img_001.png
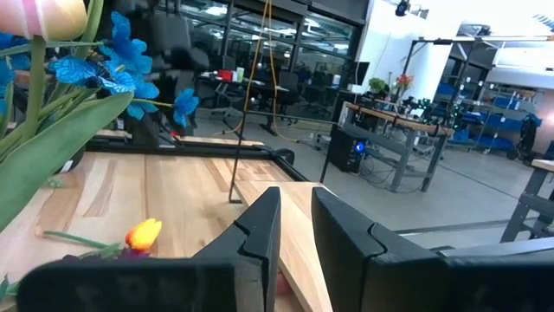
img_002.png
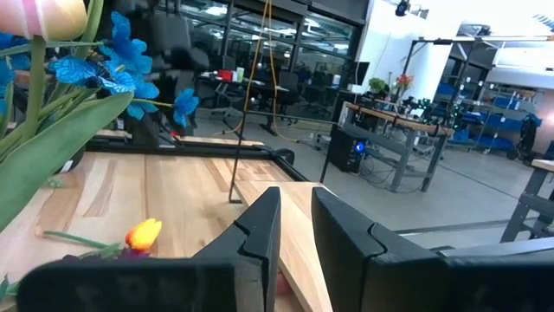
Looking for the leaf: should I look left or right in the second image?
left
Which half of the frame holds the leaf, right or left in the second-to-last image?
left
